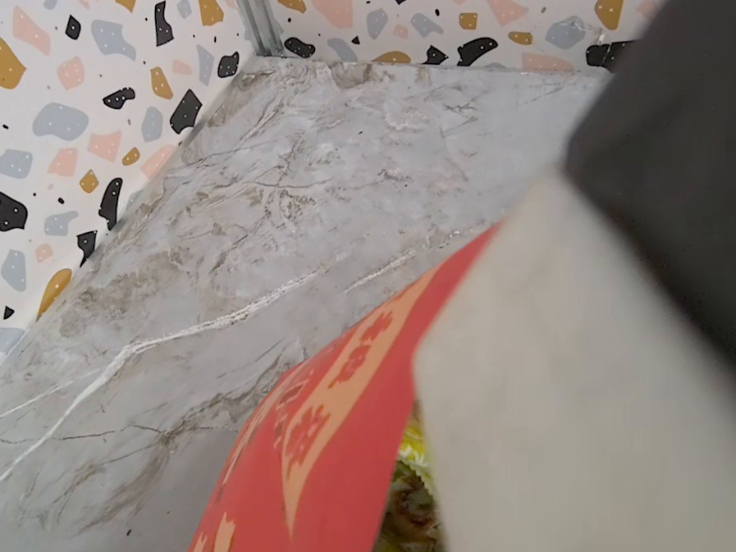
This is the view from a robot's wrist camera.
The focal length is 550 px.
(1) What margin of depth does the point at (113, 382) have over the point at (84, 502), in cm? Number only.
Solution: 6.1
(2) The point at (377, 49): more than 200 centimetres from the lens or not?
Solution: no
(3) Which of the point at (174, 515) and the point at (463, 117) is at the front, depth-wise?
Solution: point at (174, 515)
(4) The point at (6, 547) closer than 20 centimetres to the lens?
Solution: no
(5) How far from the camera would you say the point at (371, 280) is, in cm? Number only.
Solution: 46.3
